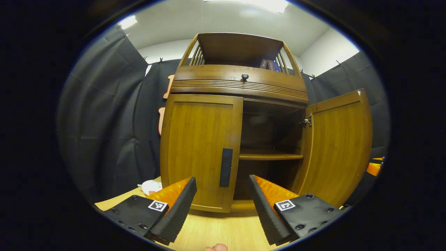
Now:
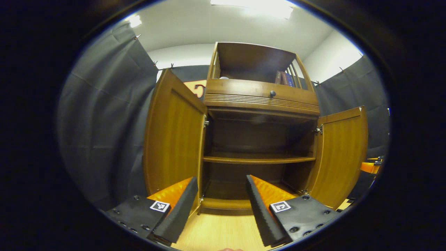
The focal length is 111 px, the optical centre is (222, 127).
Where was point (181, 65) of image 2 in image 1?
[169, 58]
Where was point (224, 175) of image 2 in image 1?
hidden
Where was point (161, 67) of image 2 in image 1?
[151, 62]
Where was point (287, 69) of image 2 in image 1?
[275, 58]
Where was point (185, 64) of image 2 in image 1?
[174, 58]
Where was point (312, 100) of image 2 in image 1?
[299, 86]
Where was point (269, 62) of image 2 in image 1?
[255, 50]
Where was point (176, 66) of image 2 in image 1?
[165, 60]
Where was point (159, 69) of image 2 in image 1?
[149, 64]
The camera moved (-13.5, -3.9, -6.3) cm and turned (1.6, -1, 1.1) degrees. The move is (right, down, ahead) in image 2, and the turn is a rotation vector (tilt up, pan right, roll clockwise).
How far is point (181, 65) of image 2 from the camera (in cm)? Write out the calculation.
Same point in image 1: (169, 58)
Lens distortion: too large to triangulate
Estimated depth: about 115.3 cm
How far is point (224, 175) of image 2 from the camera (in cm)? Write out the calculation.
Same point in image 1: hidden, so can't triangulate
Estimated depth: about 72.3 cm
